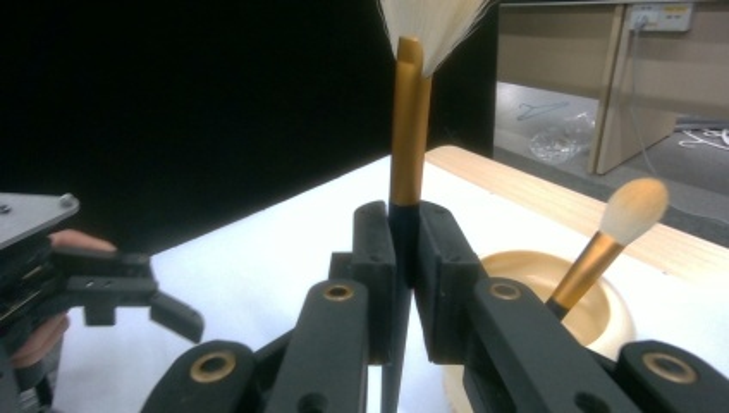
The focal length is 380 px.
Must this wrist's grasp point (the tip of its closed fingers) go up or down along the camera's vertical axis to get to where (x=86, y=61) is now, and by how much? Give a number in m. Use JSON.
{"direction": "up", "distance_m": 0.298}

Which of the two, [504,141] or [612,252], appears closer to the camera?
[612,252]

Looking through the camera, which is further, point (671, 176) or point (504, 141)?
point (504, 141)

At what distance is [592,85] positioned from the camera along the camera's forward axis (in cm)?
153.8

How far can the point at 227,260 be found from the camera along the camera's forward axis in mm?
448

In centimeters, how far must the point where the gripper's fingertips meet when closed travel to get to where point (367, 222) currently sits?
2.2

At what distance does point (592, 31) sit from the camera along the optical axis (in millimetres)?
1436

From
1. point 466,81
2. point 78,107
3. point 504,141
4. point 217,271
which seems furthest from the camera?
point 504,141

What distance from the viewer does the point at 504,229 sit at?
41.6cm

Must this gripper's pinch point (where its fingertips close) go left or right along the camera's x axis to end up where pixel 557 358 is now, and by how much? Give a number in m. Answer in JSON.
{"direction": "right", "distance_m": 0.019}

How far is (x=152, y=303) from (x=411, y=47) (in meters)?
0.237

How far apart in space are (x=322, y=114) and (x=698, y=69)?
1.259 metres

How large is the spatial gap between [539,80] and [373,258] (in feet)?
6.303

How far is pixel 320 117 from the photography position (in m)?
1.099

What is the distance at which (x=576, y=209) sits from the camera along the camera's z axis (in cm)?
45.5

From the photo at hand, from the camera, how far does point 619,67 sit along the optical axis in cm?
140.5

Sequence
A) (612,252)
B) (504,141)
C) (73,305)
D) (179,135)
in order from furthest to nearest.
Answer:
1. (504,141)
2. (179,135)
3. (73,305)
4. (612,252)

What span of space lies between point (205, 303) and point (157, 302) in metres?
0.161

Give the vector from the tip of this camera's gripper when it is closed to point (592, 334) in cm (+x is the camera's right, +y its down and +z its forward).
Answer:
(11.8, 6.4, 9.3)

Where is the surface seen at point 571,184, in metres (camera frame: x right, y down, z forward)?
(0.925, -0.096, 1.658)

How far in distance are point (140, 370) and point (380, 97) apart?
1.023m

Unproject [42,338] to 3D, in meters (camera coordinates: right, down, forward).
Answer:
(-0.208, 0.085, 0.240)

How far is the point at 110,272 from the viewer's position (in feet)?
0.794

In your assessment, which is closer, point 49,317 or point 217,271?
point 49,317

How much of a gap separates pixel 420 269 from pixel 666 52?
5.462ft

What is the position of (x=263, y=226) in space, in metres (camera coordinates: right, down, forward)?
(-0.133, 0.026, 0.497)

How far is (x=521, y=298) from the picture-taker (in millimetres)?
68
